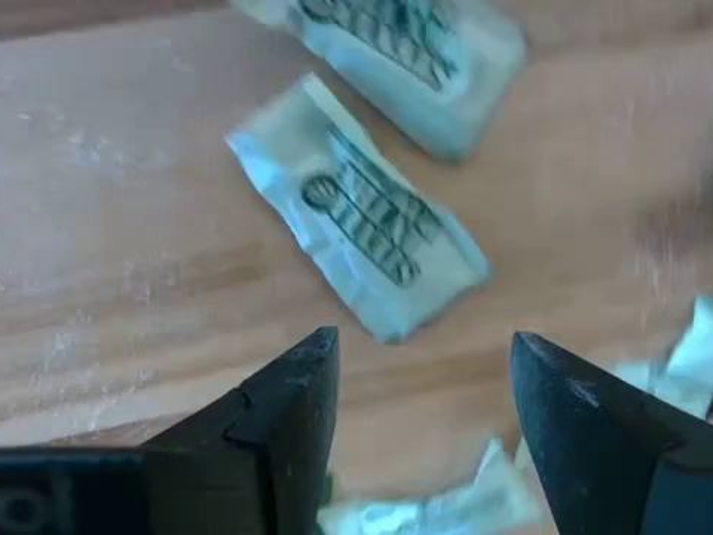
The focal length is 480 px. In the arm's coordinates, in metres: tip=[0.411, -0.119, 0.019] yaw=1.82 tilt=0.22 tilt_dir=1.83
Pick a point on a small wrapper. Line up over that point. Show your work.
Small wrapper: pixel (392, 250)
Where the gripper would land: (417, 331)
Error right in the picture ≈ -0.007 m
Error up in the picture ≈ 0.022 m
Picture right, in the arm's axes = (cos(yaw), sin(yaw)) = (cos(1.82), sin(1.82)) = (-0.247, 0.969)
Picture up, in the arm's axes = (-sin(yaw), cos(yaw)) = (-0.969, -0.247)
Move = error right * picture right + error up * picture up = -0.007 * (-0.247, 0.969) + 0.022 * (-0.969, -0.247) = (-0.020, -0.012) m
New position = tip + move = (0.411, -0.119) + (-0.020, -0.012) = (0.391, -0.131) m
Length of the move = sqrt((-0.020)^2 + (-0.012)^2) = 0.023 m
Lined up before moving (within 0.02 m)? 0.023 >= 0.02, so no
